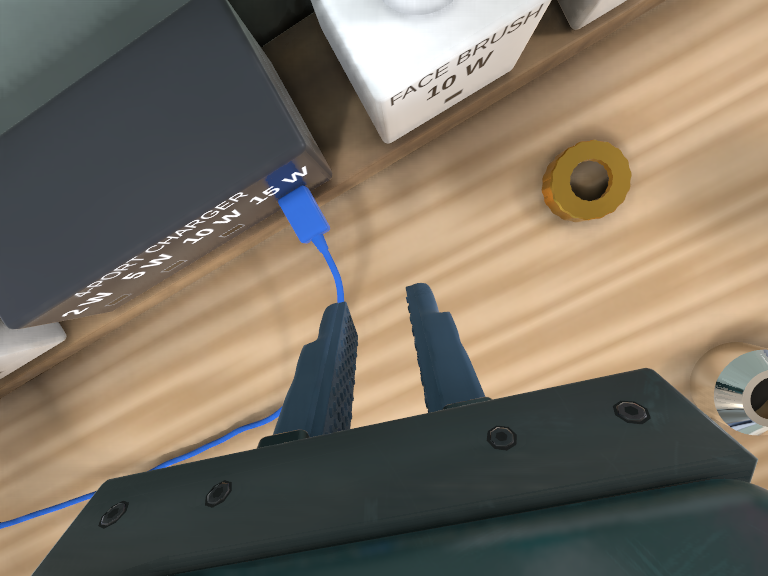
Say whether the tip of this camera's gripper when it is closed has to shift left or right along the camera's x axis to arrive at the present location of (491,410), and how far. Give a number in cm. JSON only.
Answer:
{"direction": "right", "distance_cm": 2.1}

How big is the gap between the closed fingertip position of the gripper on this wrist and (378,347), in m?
0.091

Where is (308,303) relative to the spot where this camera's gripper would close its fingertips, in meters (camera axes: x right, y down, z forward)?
(-0.053, 0.000, 0.086)

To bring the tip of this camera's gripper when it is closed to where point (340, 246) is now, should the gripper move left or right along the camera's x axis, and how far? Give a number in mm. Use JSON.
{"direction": "left", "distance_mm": 29}

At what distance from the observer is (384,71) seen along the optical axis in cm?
13.9

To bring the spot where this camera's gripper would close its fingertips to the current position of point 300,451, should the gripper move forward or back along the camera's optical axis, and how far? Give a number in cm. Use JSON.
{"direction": "back", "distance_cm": 8.9}

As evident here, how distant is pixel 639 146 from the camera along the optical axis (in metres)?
0.214

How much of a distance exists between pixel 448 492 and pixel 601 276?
0.735 feet

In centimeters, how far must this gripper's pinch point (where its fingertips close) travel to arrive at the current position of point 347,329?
2.3

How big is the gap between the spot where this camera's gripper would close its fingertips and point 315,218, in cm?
6.9

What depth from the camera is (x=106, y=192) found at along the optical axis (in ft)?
0.501

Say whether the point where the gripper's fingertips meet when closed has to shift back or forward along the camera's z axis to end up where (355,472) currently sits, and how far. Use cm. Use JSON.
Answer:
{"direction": "back", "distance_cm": 9.6}

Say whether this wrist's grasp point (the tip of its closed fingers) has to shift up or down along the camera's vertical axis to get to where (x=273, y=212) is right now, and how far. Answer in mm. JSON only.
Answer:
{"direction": "up", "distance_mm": 57}

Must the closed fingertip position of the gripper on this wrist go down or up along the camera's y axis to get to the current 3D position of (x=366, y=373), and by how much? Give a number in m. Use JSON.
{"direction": "down", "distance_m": 0.051}

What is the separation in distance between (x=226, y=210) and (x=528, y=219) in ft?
0.604

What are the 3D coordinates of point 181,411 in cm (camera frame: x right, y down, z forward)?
(-15.4, 9.4, 25.3)

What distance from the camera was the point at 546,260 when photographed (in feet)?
0.736

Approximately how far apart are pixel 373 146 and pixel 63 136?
0.488 feet

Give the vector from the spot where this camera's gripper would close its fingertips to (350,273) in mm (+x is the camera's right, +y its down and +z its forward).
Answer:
(-22, -21, 82)

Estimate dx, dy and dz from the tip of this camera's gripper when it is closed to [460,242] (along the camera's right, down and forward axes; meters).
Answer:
(0.054, -0.042, 0.075)
